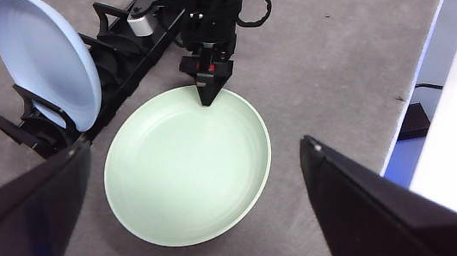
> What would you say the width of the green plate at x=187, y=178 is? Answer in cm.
Probably around 20.0 centimeters.
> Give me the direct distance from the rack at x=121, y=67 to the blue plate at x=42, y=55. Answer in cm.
Around 10.7 centimeters, point to point.
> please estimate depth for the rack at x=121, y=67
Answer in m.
Maybe 0.558 meters.
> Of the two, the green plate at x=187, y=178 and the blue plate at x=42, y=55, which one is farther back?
The blue plate is the more distant one.
